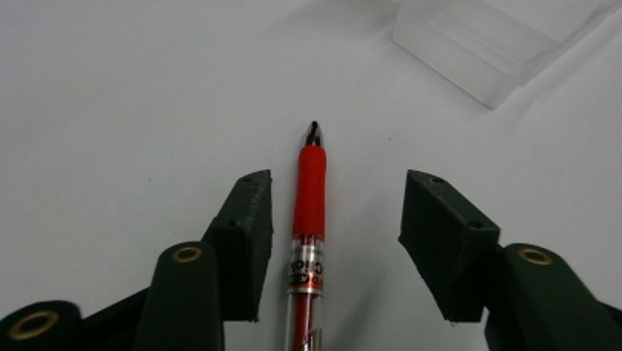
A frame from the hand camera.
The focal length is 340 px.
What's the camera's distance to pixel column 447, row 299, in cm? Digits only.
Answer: 7.5
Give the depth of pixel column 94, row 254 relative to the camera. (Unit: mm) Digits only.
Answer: 125
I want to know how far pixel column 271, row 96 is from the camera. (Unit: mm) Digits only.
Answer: 168
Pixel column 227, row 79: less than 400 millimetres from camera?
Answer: yep
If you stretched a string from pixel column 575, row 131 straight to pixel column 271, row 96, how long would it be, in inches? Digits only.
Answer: 5.9
